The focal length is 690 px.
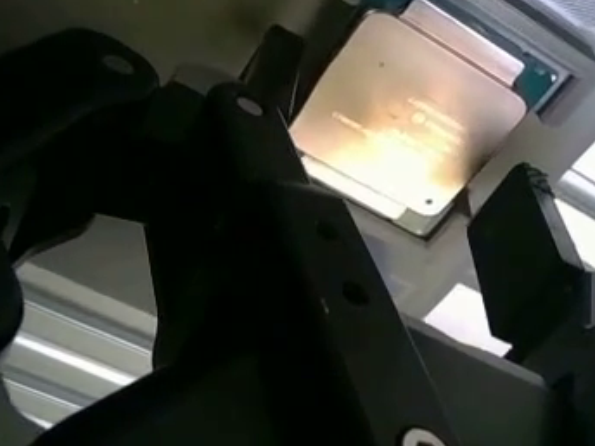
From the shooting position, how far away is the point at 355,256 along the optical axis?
0.087 metres

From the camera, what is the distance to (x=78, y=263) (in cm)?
19.9

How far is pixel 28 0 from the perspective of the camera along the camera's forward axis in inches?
5.98

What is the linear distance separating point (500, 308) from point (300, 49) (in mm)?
67

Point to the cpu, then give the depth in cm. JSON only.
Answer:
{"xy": [412, 113], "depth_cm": 14.4}

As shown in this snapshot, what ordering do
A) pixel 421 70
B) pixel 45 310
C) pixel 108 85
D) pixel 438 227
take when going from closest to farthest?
pixel 108 85 → pixel 421 70 → pixel 438 227 → pixel 45 310

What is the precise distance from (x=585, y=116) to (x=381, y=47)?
2.18 inches

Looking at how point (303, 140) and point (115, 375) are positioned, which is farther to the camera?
point (115, 375)

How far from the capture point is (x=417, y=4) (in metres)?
0.131

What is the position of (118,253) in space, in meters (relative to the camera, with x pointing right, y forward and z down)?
(-0.049, 0.195, 0.008)

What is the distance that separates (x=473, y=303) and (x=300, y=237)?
0.134 metres

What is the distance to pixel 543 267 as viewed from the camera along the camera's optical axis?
12.7 centimetres

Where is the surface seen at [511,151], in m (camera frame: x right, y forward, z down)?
(0.052, 0.161, -0.017)

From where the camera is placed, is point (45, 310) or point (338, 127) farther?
point (45, 310)

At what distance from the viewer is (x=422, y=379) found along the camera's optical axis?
0.240 ft

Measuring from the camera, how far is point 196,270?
10.1 centimetres

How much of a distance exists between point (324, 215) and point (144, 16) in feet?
0.275

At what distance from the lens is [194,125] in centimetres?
11.4
